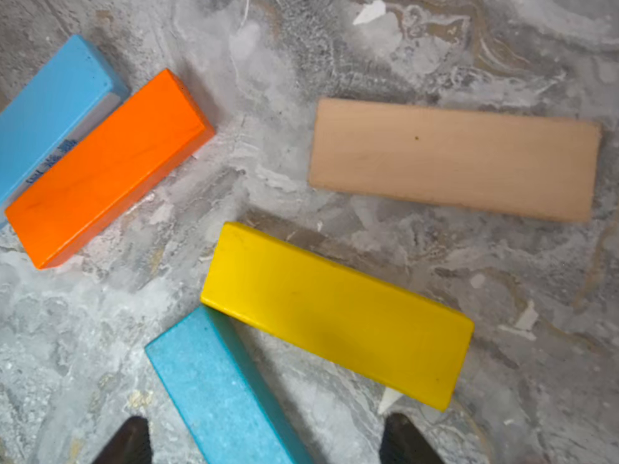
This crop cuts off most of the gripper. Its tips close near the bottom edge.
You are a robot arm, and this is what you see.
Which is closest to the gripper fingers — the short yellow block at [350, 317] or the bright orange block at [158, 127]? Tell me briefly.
closer: the short yellow block

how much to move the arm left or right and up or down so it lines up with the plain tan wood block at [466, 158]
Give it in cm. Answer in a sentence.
The offset is 6.4 cm to the right and 3.8 cm up.

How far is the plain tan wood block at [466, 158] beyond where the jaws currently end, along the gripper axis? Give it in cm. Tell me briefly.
6.9 cm along the approach axis.

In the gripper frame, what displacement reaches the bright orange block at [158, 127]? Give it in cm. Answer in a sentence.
It's 4.5 cm to the left, 3.9 cm up and 9.5 cm forward in the gripper's frame.

